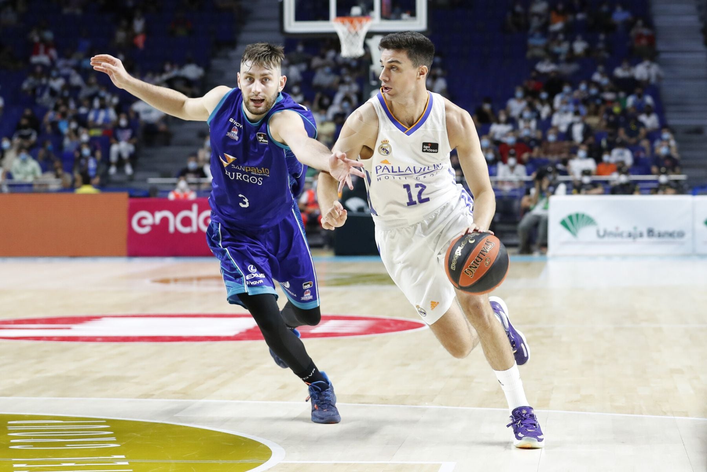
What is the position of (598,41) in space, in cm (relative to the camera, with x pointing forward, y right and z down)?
(2338, 619, -491)

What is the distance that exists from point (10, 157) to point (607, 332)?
1658 centimetres

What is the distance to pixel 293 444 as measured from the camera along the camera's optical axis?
4410 millimetres

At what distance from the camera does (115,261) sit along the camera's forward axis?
16.2 meters

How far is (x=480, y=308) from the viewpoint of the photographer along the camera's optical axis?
177 inches

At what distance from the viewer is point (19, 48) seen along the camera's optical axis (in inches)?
1000

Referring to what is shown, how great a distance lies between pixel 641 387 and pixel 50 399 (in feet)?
11.7

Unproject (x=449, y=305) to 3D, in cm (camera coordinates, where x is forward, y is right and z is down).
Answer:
(506, 52, 38)

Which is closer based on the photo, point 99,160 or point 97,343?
point 97,343

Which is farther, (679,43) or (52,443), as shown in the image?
(679,43)

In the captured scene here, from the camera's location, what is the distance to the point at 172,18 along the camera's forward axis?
25938mm

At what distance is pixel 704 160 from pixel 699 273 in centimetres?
919

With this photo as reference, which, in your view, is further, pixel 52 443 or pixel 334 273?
pixel 334 273

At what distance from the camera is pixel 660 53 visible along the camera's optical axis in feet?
80.1

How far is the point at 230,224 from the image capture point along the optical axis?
5250 mm

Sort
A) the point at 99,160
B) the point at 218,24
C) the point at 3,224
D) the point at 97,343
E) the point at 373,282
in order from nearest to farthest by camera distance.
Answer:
the point at 97,343 → the point at 373,282 → the point at 3,224 → the point at 99,160 → the point at 218,24

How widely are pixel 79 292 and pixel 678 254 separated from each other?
407 inches

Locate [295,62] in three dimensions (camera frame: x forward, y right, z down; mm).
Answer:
(23969, -1501, -4494)

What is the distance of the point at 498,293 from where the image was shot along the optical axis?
36.7 ft

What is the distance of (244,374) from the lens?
20.5 feet

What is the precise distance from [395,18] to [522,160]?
6.62m

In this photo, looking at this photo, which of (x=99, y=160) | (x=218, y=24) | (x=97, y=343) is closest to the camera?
(x=97, y=343)

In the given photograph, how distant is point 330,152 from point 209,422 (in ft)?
5.47
